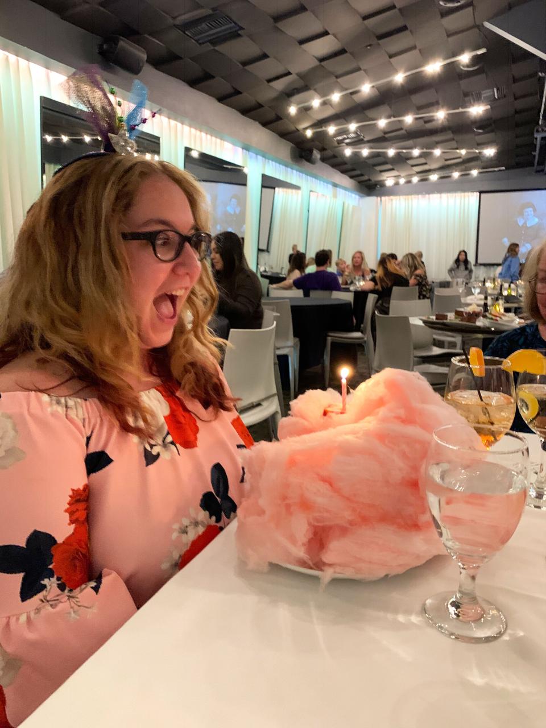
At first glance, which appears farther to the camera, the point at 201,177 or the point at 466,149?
the point at 466,149

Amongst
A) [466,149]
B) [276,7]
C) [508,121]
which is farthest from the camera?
[466,149]

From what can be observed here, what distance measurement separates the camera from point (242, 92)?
301 inches

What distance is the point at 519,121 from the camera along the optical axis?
9672 millimetres

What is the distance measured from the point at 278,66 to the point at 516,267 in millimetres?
7749

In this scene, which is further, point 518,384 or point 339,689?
point 518,384

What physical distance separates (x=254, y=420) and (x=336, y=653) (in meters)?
2.31

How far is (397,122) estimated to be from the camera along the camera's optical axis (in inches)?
374

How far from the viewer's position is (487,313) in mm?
4262

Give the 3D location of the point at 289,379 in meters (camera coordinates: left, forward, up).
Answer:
(-0.18, 5.64, -0.17)

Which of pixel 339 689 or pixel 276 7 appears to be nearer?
pixel 339 689

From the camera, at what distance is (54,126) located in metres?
5.51

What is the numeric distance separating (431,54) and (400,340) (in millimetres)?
5069

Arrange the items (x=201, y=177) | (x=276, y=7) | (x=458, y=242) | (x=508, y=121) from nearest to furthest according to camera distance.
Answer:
(x=276, y=7), (x=201, y=177), (x=508, y=121), (x=458, y=242)

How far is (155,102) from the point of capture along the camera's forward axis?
661 cm

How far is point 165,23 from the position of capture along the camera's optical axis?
17.5 feet

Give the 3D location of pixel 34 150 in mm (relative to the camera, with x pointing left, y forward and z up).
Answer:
(2539, 5465, 2273)

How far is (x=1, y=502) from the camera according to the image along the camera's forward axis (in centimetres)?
74

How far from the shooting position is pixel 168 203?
43.1 inches

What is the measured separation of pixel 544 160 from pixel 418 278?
23.9ft

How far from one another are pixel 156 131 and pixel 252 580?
303 inches

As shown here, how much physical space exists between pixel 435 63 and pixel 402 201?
31.6ft

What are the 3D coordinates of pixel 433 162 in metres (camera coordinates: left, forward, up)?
(-3.98, 12.75, 4.99)
